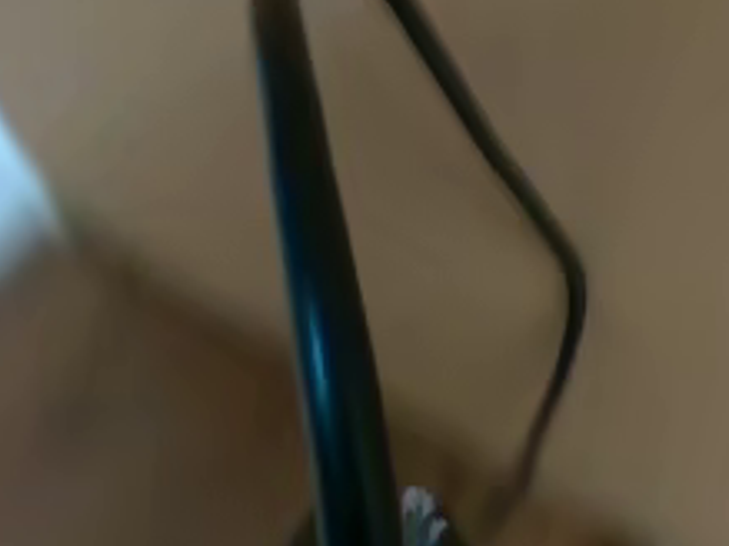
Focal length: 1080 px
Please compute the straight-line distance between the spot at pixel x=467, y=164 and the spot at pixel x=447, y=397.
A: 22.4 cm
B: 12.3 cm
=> B
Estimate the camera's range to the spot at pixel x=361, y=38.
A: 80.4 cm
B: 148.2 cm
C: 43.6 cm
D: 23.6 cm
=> D
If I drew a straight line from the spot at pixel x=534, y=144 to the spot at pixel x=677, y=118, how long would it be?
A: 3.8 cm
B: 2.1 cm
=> A
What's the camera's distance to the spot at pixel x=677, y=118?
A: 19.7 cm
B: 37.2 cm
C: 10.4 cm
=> A
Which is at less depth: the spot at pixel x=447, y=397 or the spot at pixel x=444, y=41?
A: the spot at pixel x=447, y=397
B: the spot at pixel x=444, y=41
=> B
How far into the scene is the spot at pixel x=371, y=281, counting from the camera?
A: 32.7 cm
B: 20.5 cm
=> A
